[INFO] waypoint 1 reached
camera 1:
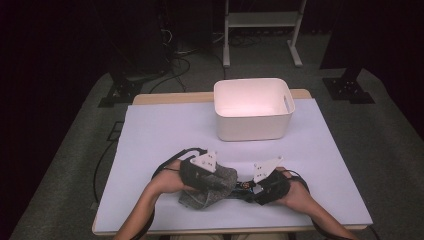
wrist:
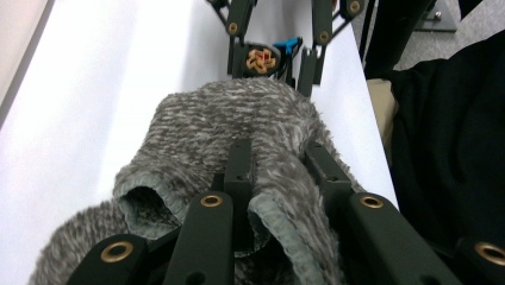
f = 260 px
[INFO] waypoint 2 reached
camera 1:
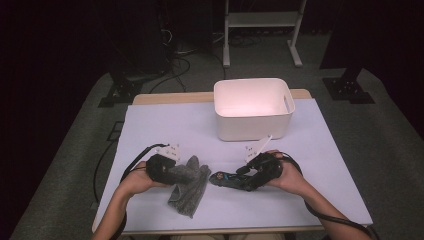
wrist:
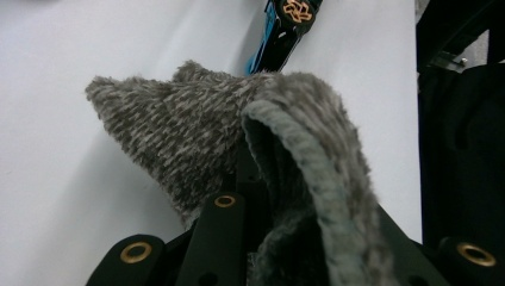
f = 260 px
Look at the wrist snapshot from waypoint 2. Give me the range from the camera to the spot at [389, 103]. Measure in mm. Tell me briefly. 213 millimeters.
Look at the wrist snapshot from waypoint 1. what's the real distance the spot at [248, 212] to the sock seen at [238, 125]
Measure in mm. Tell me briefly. Just about 41 millimeters.
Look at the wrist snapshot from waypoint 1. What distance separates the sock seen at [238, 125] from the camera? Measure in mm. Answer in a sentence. It's 105 millimeters away.
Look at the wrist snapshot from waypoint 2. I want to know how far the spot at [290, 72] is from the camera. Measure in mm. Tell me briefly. Around 207 millimeters.
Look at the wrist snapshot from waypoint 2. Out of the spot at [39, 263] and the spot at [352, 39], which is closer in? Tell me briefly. the spot at [39, 263]
